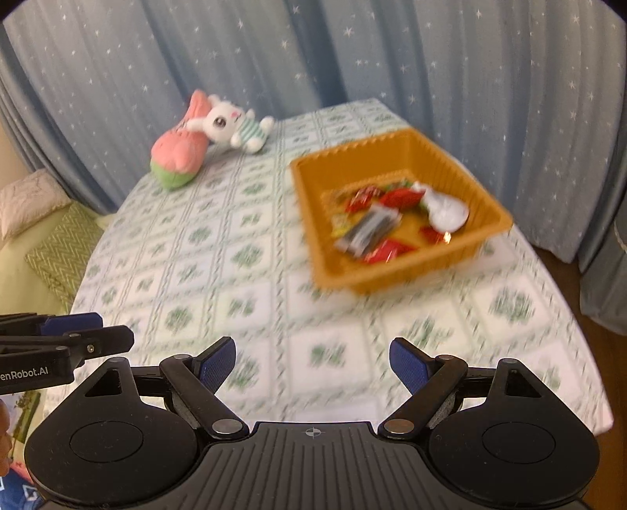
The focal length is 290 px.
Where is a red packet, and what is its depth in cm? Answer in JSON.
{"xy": [390, 248], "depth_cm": 31.0}
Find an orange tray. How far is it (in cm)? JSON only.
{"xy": [401, 154], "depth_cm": 44.4}
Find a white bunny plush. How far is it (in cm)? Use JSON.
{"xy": [227, 124], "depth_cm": 59.1}
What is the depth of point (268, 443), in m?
0.052
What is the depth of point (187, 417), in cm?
6.4
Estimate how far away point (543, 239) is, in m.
1.043
